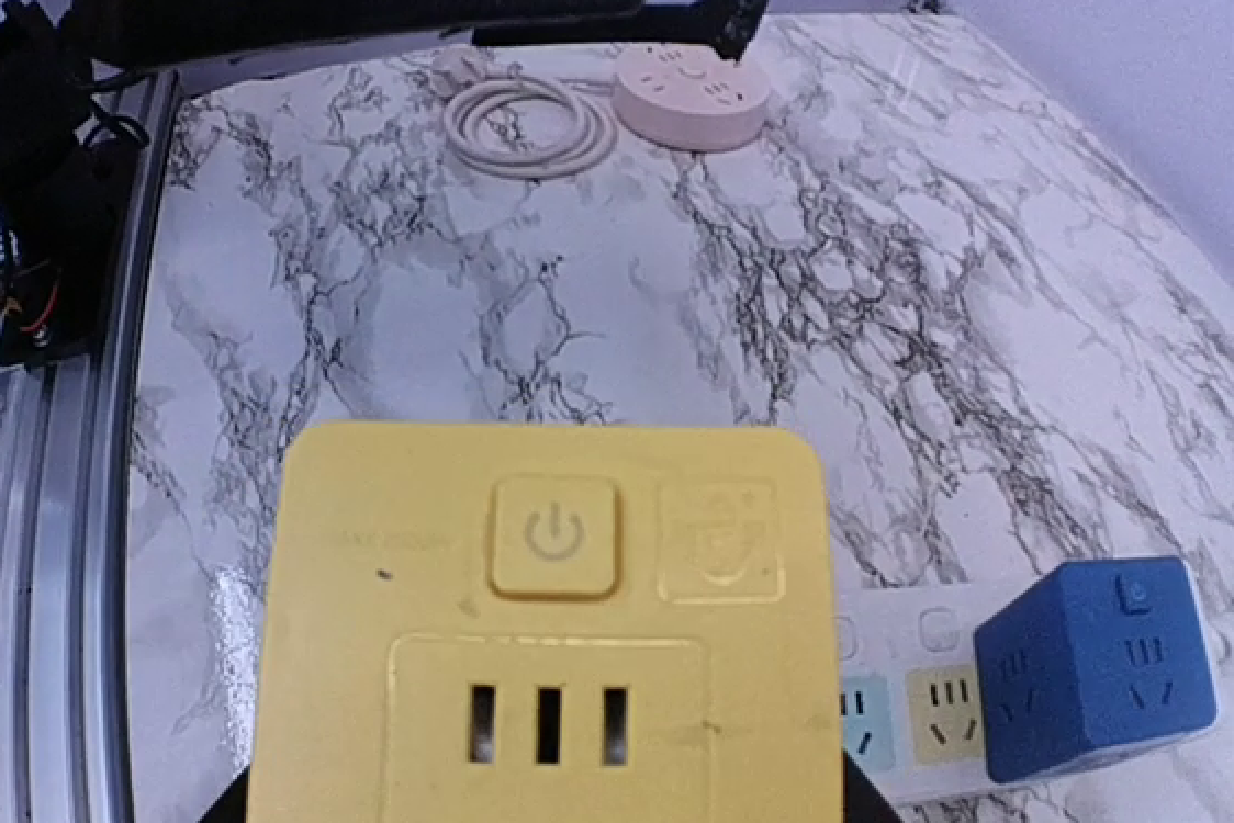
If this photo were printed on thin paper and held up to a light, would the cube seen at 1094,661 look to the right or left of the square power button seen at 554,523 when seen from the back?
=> Left
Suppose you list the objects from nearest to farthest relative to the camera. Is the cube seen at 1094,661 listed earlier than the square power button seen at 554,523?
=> No
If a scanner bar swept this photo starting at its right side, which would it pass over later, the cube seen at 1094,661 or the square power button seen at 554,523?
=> The square power button
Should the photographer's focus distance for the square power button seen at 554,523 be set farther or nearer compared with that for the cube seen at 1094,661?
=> Nearer
